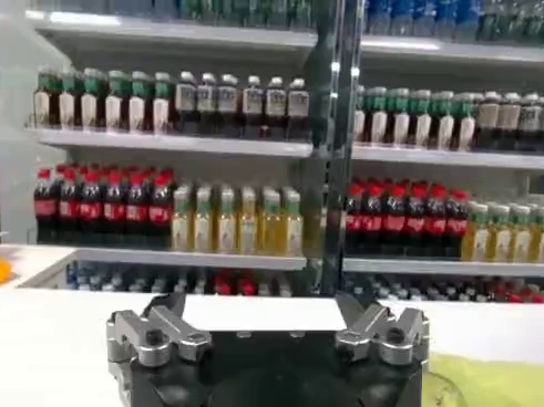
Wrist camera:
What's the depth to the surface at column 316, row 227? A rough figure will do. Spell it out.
Four feet.
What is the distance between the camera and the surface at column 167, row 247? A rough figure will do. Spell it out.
Four feet.
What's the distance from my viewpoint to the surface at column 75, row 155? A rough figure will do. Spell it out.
Five feet.
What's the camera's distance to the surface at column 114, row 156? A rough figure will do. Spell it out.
Five feet.
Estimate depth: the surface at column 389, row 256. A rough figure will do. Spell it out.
Four feet.
